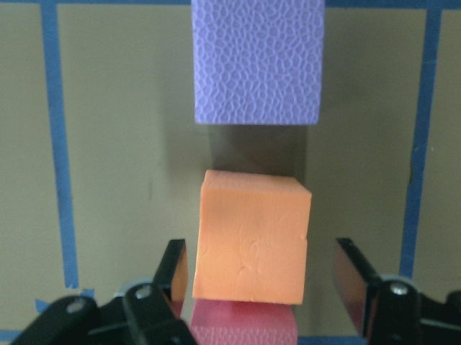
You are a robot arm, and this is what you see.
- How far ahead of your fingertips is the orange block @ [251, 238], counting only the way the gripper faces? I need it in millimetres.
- 24 millimetres
